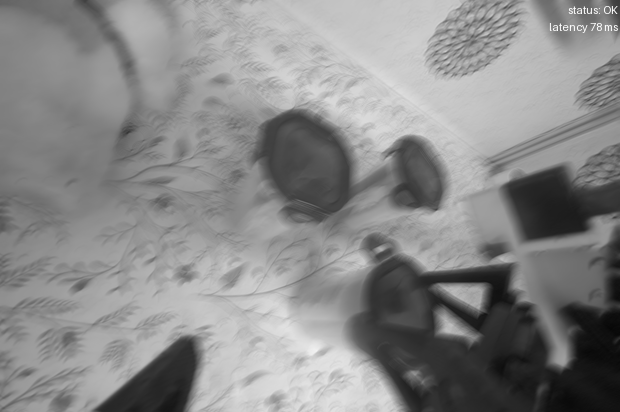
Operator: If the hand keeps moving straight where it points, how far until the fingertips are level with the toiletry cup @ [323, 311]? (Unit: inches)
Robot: 4.4 inches
